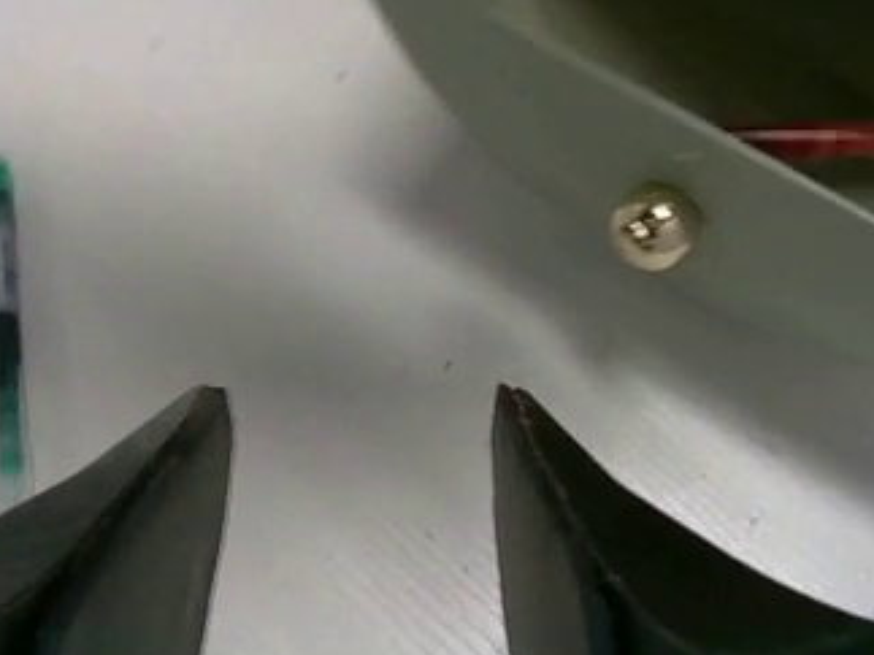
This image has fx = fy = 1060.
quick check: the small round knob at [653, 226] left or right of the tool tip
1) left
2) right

2) right

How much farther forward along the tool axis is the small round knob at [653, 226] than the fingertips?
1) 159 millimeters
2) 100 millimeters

2) 100 millimeters

